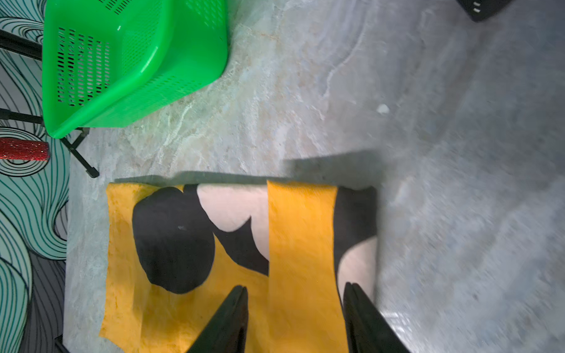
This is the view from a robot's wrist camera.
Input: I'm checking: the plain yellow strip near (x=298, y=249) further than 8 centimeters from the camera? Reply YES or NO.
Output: YES
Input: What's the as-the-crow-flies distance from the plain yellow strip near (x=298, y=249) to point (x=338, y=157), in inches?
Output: Just about 3.2 inches.
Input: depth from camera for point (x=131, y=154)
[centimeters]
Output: Around 40.3 centimeters.
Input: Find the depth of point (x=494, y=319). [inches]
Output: I'd say 5.2 inches.
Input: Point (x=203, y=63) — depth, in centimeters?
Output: 23.5 centimeters.
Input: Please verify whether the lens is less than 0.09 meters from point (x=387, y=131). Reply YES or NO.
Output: NO
